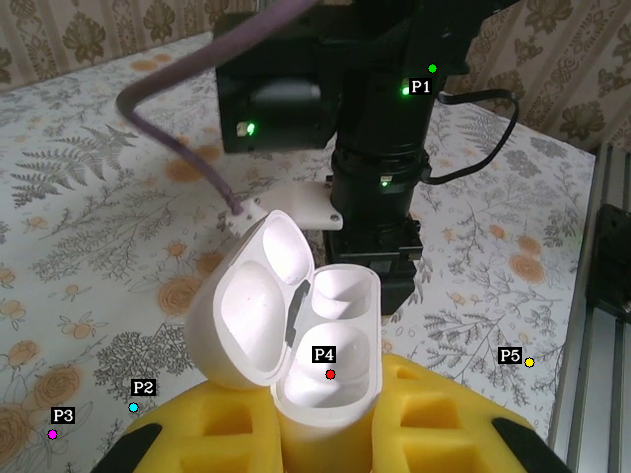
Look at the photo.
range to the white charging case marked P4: 8 cm.
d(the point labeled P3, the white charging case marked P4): 26 cm.
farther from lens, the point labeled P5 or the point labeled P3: The point labeled P5.
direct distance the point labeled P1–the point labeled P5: 28 cm.
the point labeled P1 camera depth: 19 cm.
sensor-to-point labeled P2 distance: 27 cm.
